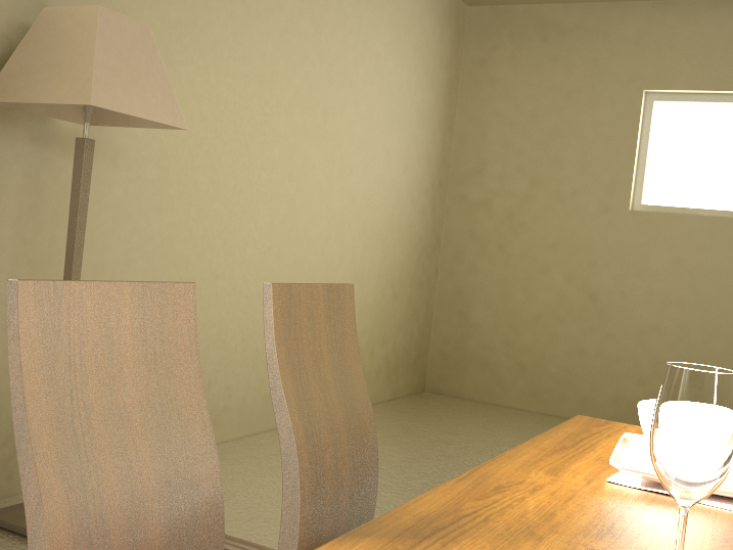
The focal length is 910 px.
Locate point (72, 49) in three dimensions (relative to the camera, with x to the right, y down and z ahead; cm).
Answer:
(-96, -73, 290)

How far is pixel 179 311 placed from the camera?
1.34 meters

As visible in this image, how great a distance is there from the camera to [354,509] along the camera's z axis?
1782 mm

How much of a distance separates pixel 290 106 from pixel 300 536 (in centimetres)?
358

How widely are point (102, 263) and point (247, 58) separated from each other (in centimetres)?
137

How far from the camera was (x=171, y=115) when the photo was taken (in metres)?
3.14

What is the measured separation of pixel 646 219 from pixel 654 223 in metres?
0.06

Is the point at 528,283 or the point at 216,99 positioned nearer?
the point at 216,99

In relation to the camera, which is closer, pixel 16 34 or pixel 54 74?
pixel 54 74

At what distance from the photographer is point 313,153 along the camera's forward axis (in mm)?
5140

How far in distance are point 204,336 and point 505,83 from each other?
352cm

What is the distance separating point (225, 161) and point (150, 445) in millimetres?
3275

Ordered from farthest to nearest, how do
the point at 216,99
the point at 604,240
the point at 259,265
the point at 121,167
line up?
the point at 604,240 > the point at 259,265 > the point at 216,99 > the point at 121,167

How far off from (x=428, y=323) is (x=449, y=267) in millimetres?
462

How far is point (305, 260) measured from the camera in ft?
17.0

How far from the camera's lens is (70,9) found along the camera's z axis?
298 centimetres

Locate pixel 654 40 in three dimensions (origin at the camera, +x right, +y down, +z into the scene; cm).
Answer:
(200, -163, 639)

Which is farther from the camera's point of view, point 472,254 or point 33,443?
point 472,254

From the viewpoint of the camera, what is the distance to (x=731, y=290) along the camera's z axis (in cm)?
615

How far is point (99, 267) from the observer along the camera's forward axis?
3.69 m

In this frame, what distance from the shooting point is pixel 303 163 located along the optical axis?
16.6 ft

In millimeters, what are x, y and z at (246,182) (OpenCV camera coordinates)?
(-608, -470, 4577)

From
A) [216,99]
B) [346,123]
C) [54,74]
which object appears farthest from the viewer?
[346,123]
